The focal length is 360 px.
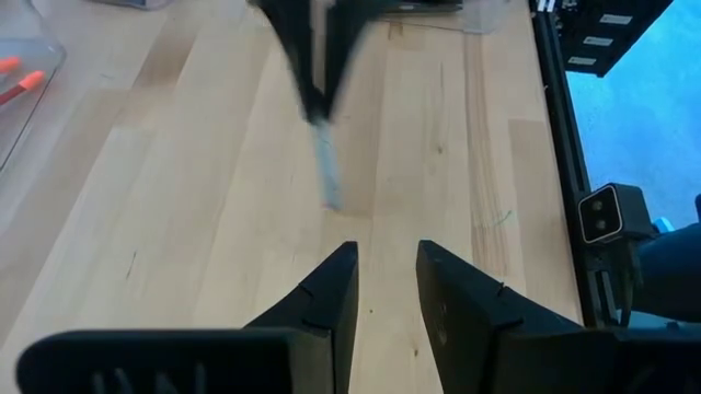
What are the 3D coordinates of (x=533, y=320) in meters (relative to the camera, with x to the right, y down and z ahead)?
(0.031, 0.021, 0.061)

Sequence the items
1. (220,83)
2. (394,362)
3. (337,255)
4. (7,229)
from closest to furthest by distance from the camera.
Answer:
1. (337,255)
2. (394,362)
3. (7,229)
4. (220,83)

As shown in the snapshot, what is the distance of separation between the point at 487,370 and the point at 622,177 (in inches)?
65.68

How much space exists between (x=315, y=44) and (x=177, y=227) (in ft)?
0.739

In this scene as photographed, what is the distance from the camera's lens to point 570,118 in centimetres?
40.1

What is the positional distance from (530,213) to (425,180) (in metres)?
0.108

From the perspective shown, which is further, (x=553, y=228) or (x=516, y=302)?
(x=553, y=228)

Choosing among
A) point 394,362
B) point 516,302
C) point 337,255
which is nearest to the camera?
point 516,302

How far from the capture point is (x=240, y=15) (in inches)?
17.83

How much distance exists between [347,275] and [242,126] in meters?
0.331

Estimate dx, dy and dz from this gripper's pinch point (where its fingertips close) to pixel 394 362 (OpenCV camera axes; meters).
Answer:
(0.023, 0.111, 0.174)

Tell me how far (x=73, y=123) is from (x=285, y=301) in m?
0.427

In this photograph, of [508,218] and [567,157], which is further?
[567,157]

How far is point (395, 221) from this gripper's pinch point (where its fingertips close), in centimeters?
23.0

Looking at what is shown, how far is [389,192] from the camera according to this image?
0.351m

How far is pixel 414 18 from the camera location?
46.3 centimetres

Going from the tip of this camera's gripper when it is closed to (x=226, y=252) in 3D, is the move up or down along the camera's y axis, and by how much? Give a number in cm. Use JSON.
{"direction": "down", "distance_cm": 2.7}

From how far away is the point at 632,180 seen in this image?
1367 millimetres

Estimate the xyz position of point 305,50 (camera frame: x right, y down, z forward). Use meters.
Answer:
(-0.026, -0.080, 0.189)

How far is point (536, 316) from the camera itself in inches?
2.44

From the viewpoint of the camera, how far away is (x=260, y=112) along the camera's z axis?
1.270 feet

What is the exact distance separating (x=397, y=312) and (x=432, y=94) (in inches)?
9.75

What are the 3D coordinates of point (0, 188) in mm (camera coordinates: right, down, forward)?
(-337, -11, 336)

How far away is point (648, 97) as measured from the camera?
1.563 meters

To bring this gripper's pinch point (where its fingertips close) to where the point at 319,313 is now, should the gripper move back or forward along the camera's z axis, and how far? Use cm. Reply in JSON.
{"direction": "back", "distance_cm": 4.5}

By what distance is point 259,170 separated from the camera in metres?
0.355

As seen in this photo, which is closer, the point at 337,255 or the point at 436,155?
the point at 337,255
